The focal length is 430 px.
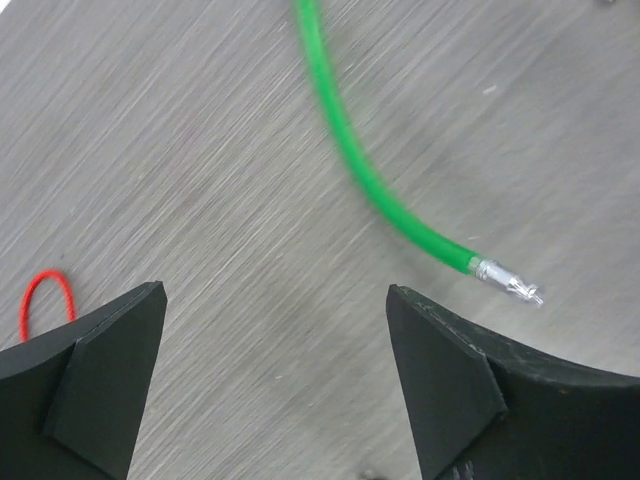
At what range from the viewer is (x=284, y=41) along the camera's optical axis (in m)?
0.315

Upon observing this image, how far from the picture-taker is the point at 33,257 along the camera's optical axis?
341 millimetres

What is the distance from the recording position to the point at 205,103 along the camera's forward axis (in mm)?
323

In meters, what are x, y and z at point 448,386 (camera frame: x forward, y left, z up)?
(0.100, -0.029, -0.033)

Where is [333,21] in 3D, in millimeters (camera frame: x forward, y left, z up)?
(307, -9, 155)

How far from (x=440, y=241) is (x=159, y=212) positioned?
20.1 centimetres

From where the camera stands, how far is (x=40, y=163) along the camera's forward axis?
14.04 inches

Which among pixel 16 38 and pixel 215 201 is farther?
pixel 16 38

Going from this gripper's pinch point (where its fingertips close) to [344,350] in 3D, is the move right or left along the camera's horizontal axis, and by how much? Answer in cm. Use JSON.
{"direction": "right", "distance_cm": 3.1}

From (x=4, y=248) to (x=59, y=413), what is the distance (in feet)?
1.172

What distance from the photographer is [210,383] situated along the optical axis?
0.283m

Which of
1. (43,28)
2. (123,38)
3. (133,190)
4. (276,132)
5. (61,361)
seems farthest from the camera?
(43,28)

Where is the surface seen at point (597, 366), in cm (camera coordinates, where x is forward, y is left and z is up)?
(23.4, -14.3, -6.5)

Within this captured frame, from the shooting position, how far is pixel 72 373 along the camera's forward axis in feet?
0.263

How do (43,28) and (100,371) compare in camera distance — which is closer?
(100,371)

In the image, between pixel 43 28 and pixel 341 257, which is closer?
pixel 341 257

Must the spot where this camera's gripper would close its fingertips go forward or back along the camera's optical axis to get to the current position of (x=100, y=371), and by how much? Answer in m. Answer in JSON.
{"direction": "back", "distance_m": 0.056}

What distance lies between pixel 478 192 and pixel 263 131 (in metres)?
0.149

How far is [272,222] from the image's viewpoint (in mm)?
292

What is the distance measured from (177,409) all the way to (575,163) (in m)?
0.289

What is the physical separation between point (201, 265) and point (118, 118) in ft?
0.493

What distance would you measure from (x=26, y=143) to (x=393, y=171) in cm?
32.5

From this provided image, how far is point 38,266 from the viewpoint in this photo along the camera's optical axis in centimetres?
33.8

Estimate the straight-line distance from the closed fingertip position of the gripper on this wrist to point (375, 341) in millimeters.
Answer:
131

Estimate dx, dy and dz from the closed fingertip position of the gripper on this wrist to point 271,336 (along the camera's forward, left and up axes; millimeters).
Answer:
(130, 16, -44)

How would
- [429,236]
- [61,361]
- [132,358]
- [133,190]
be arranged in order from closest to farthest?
[61,361], [132,358], [429,236], [133,190]

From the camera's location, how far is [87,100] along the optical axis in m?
0.355
